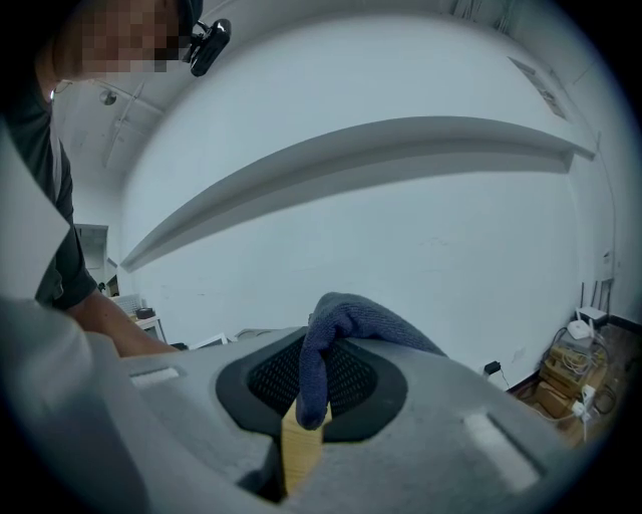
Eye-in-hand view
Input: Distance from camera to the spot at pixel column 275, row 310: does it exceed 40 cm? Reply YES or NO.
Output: YES
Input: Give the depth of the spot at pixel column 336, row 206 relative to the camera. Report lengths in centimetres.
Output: Around 57 cm
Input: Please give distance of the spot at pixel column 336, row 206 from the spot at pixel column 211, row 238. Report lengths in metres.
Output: Around 0.72 m
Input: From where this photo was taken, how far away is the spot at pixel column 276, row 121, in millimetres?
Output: Around 452 mm
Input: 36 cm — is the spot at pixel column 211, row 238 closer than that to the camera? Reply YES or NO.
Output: NO
